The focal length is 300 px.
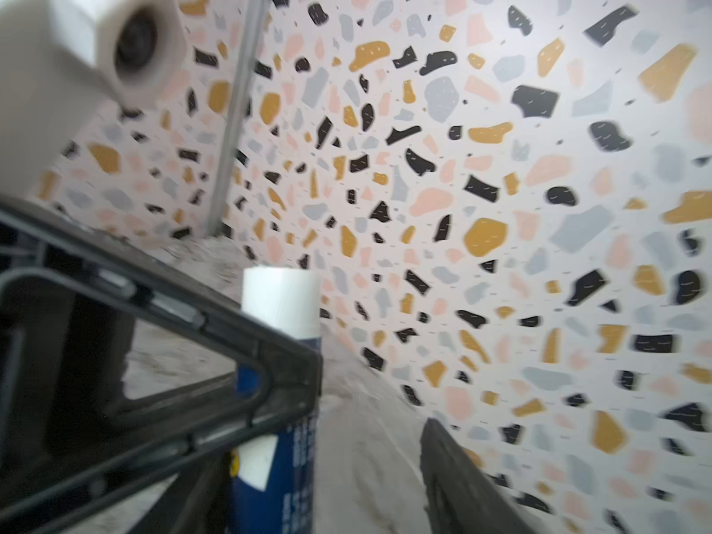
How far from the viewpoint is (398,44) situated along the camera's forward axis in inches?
19.73

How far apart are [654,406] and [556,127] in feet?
1.25

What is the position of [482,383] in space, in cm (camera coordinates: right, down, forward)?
(22.1, 19.4, 55.7)

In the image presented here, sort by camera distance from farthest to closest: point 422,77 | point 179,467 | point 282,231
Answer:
point 282,231, point 422,77, point 179,467

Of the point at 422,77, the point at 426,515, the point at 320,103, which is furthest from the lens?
the point at 320,103

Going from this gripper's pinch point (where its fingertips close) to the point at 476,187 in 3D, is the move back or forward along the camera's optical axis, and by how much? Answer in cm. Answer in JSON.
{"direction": "forward", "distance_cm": 40.1}

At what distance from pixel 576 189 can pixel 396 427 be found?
1.465ft

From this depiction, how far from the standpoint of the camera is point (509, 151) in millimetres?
466

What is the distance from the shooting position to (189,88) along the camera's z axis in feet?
1.88

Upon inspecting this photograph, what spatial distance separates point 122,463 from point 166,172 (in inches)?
28.03

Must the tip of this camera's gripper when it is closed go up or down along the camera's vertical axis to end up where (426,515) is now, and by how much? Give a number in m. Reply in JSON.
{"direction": "down", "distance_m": 0.286}

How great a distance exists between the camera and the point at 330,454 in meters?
0.45

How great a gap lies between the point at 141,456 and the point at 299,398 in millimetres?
35

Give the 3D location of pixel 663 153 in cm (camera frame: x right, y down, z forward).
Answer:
(36.9, -12.9, 39.5)

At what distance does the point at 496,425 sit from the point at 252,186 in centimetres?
69.2

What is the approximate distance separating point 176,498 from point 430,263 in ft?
1.72

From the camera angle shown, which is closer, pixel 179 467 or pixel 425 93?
pixel 179 467

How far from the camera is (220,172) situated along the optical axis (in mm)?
716

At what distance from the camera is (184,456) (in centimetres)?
6.2

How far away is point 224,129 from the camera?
0.68 m

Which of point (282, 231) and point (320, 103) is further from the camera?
point (282, 231)

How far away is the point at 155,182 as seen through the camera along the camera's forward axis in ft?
2.00

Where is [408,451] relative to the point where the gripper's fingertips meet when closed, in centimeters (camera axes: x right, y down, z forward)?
(9.5, 24.1, 42.2)

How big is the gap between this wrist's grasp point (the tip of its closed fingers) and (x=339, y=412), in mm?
458

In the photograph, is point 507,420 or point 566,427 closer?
point 566,427

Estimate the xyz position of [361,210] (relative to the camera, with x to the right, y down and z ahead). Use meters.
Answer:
(0.008, -0.104, 0.594)

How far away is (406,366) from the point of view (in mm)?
621
